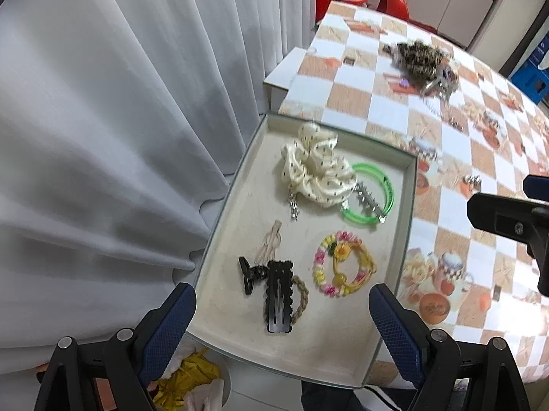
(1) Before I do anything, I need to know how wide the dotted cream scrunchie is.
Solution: 9cm
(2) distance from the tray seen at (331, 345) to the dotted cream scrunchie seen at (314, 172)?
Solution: 20cm
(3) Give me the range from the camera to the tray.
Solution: 24cm
